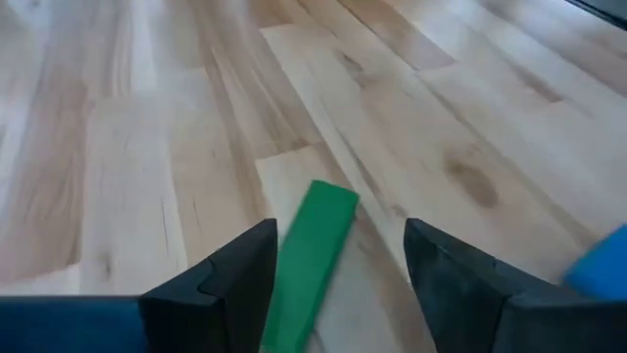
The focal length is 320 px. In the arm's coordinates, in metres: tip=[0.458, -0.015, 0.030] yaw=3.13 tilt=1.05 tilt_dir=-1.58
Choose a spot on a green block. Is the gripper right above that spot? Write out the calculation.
Green block: pixel (310, 251)
Spot straight below the gripper: (339, 279)
Offset right in the picture ≈ -0.012 m
Offset up in the picture ≈ 0.006 m
Picture right, in the arm's axes = (cos(yaw), sin(yaw)) = (cos(3.13), sin(3.13)) = (-1.000, 0.012)
Picture up, in the arm's axes = (-sin(yaw), cos(yaw)) = (-0.012, -1.000)
Move = offset right × picture right + offset up × picture up = -0.012 × (-1.000, 0.012) + 0.006 × (-0.012, -1.000) = (0.012, -0.006) m
Target = tip + move = (0.458, -0.015) + (0.012, -0.006) = (0.470, -0.021) m
Distance to move = √(0.012² + (-0.006)²) = 0.013 m
Lined up (within 0.02 m)? 0.013 < 0.02, so yes
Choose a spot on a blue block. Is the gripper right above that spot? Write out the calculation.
Blue block: pixel (595, 277)
Spot straight below the gripper: (339, 279)
Offset right in the picture ≈ 0.097 m
Offset up in the picture ≈ -0.007 m
Picture right, in the arm's axes = (cos(yaw), sin(yaw)) = (cos(3.13), sin(3.13)) = (-1.000, 0.012)
Picture up, in the arm's axes = (-sin(yaw), cos(yaw)) = (-0.012, -1.000)
Move = offset right × picture right + offset up × picture up = 0.097 × (-1.000, 0.012) + (-0.007) × (-0.012, -1.000) = (-0.097, 0.008) m
Target = tip + move = (0.458, -0.015) + (-0.097, 0.008) = (0.361, -0.007) m
Distance to move = √((-0.097)² + 0.008²) = 0.097 m
Lined up (within 0.02 m)? 0.097 ≥ 0.02, so no
